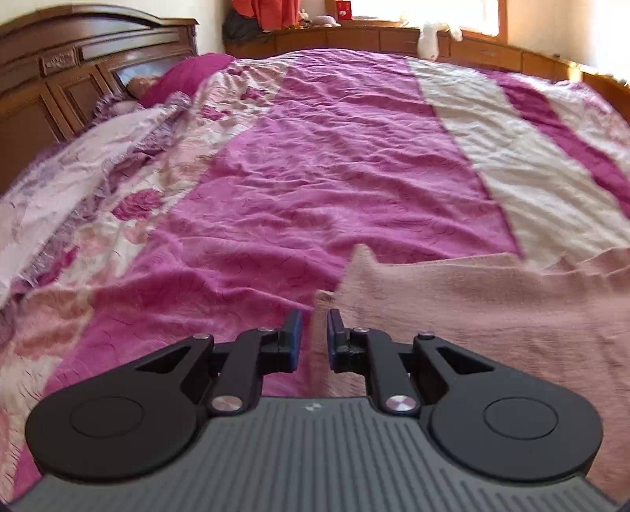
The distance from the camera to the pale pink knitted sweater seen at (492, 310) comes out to 20 centimeters.
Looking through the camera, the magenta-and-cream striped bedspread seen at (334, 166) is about 41 centimeters away.
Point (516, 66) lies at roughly 152 centimeters from the camera.
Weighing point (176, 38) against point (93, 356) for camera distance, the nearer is point (93, 356).
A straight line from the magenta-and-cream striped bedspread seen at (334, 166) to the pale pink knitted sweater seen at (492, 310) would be 30 centimeters long.
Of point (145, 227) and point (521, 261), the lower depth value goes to point (521, 261).
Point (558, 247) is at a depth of 24 centimeters.
